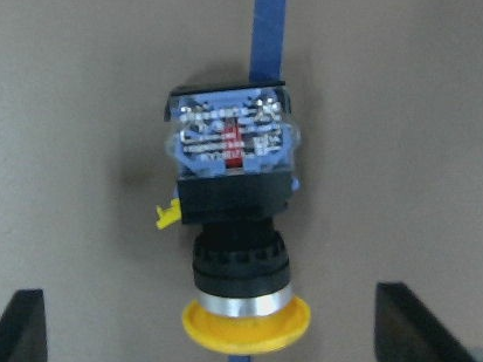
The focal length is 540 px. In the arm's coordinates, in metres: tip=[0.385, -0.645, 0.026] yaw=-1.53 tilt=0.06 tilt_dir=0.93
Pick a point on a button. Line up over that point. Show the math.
Button: pixel (235, 206)
Spot straight below the gripper: (206, 297)
Error right in the picture ≈ 0.008 m
Error up in the picture ≈ 0.028 m
Picture right, in the arm's axes = (cos(yaw), sin(yaw)) = (cos(-1.53), sin(-1.53)) = (0.041, -0.999)
Picture up, in the arm's axes = (-sin(yaw), cos(yaw)) = (0.999, 0.041)
Move = error right * picture right + error up * picture up = 0.008 * (0.041, -0.999) + 0.028 * (0.999, 0.041) = (0.028, -0.007) m
New position = tip + move = (0.385, -0.645) + (0.028, -0.007) = (0.413, -0.652) m
Length of the move = sqrt(0.028^2 + (-0.007)^2) = 0.029 m
Lined up before the move (within 0.02 m)? 0.029 >= 0.02, so no
